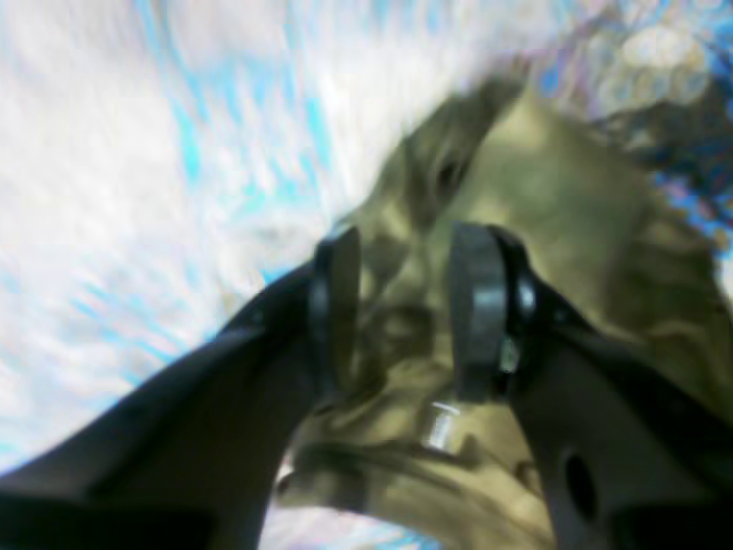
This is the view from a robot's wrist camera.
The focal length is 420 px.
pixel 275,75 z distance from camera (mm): 238
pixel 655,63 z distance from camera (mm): 212
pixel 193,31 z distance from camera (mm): 249
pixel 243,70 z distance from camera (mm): 241
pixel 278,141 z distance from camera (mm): 232
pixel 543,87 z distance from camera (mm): 225
